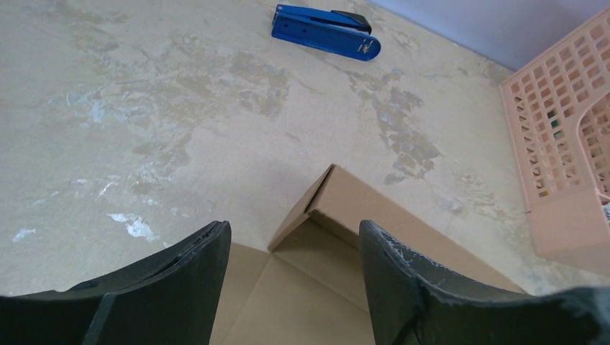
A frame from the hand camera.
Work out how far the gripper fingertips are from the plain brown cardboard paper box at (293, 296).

152 millimetres

